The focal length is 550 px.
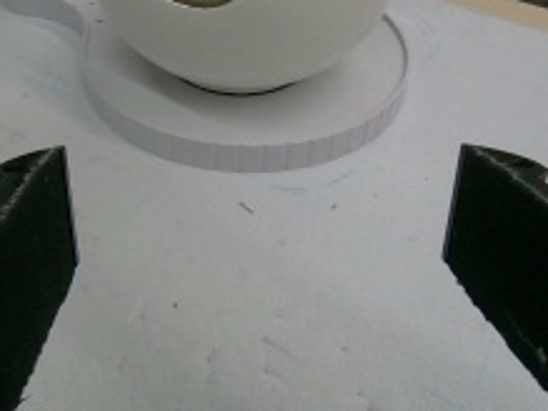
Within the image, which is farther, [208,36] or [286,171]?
[286,171]

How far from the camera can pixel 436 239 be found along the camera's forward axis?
0.22 metres

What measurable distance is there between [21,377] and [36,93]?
0.21 m

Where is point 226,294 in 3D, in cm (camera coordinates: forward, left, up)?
(19.2, 1.7, -3.1)

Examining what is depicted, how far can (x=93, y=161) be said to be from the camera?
23.2cm

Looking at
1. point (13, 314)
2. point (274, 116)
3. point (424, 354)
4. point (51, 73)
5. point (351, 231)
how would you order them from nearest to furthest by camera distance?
point (13, 314), point (424, 354), point (351, 231), point (274, 116), point (51, 73)

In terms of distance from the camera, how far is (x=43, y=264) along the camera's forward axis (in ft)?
0.30

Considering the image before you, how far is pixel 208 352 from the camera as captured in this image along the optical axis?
0.578 ft

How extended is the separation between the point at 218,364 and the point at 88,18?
20.9 cm

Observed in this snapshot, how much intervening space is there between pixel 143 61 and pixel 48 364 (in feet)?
0.51

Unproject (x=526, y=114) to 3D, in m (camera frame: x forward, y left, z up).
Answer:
(0.278, -0.122, 0.044)

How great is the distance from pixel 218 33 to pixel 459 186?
0.384 feet

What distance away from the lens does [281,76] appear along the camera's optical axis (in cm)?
22.7

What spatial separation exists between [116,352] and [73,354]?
0.01m

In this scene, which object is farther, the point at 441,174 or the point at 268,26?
the point at 441,174

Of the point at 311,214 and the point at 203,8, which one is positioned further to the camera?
the point at 311,214

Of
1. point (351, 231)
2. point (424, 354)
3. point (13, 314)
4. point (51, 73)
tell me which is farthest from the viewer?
point (51, 73)

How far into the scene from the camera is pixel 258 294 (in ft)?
0.63

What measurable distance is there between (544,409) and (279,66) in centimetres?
14.9

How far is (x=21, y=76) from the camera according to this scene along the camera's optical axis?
0.27 meters

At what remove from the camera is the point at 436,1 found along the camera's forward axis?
353 mm

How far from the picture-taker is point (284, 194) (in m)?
0.23

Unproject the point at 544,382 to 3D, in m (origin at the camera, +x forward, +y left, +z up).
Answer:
(0.089, -0.042, -0.027)
